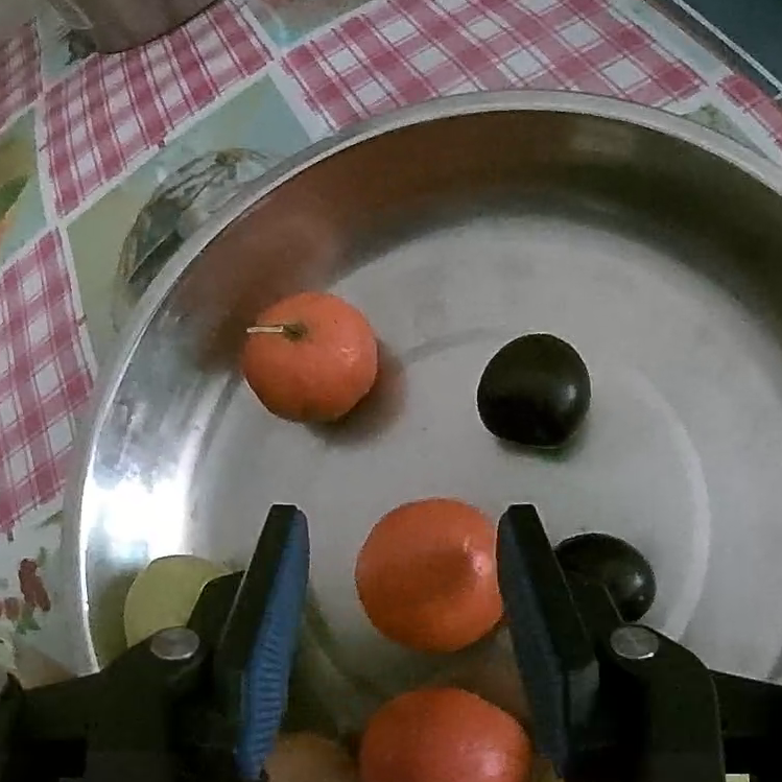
Do you know how wide the tangerine near (309, 351) is?
a: 7.0 cm b: 3.7 cm c: 1.9 cm
Answer: b
Find the true width of the dark fruit near (536, 383).
Answer: 2.7 cm
